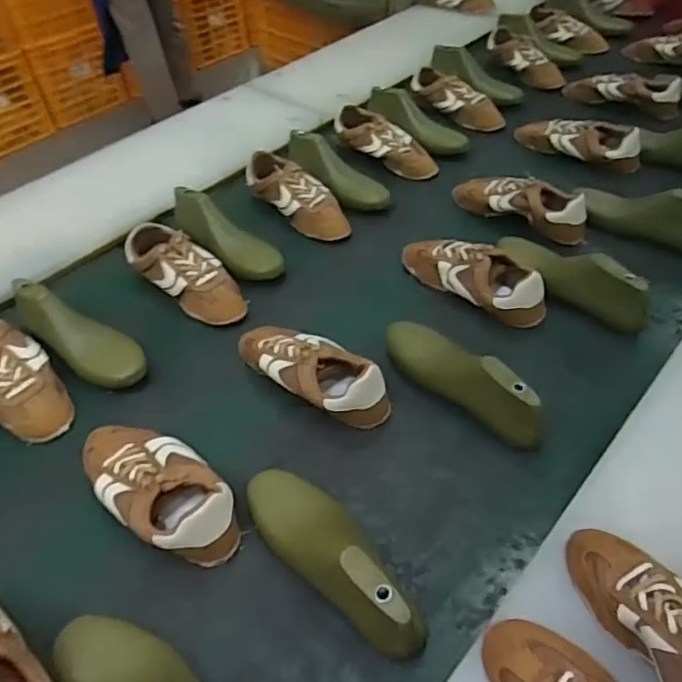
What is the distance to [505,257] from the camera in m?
0.900

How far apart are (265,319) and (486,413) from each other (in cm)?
40.4

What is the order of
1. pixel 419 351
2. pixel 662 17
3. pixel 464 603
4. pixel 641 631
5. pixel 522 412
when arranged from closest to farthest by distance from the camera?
1. pixel 641 631
2. pixel 464 603
3. pixel 522 412
4. pixel 419 351
5. pixel 662 17

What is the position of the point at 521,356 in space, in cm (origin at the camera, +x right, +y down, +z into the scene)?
(25.9, 2.2, 84.6)

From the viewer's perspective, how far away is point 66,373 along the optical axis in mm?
875

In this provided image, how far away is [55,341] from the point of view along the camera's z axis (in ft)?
2.882

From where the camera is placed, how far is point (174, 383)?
86.7cm

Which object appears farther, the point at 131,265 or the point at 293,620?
the point at 131,265

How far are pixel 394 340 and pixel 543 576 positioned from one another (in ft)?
1.185

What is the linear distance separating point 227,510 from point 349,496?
143mm

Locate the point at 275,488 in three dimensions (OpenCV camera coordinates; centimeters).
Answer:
(-7.2, 16.5, 67.3)

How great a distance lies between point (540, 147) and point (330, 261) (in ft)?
1.759

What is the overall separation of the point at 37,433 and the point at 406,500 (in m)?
0.485

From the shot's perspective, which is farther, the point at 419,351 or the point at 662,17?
the point at 662,17

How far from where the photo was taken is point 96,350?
0.864 m

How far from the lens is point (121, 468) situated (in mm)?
716

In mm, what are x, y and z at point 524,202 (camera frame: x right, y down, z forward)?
(311, -234, 1003)

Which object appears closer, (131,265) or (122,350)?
(122,350)

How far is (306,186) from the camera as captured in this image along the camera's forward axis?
3.562ft

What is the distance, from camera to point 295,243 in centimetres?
107.0

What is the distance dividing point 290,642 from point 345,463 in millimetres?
209

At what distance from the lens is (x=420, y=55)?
1517 mm

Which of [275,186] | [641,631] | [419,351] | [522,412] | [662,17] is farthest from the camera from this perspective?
[662,17]
